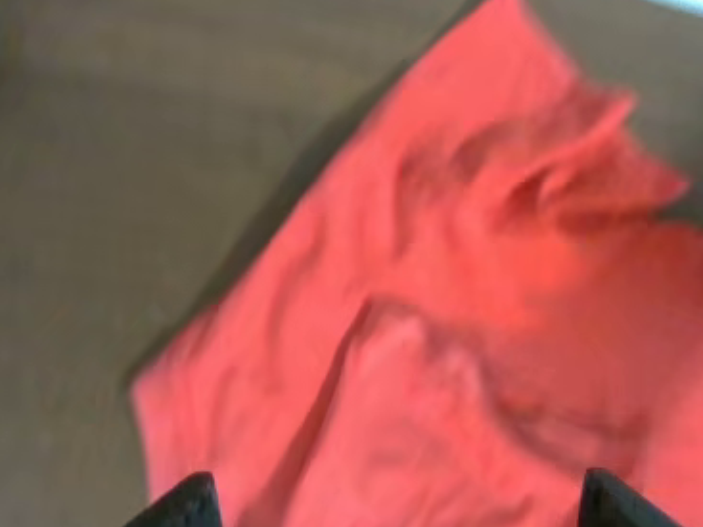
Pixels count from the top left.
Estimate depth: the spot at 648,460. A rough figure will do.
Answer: 377 millimeters
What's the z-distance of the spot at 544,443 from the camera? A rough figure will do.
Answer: 361 millimeters
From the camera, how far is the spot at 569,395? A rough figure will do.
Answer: 373 millimeters
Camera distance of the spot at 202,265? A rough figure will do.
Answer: 332 millimeters
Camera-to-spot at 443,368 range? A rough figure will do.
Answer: 354 millimeters
